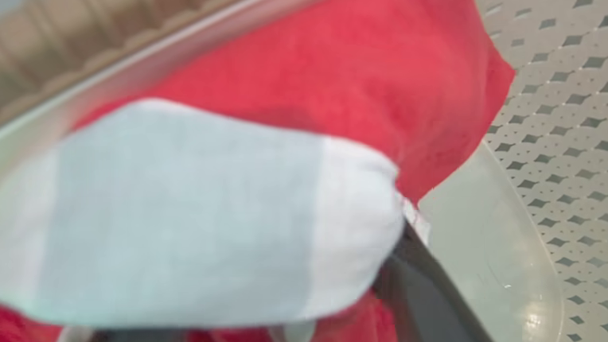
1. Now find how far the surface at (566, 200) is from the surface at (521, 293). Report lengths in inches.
Roughly 2.7 inches.
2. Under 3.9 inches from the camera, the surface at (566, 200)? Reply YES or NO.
NO
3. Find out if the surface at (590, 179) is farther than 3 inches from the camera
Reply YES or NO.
YES
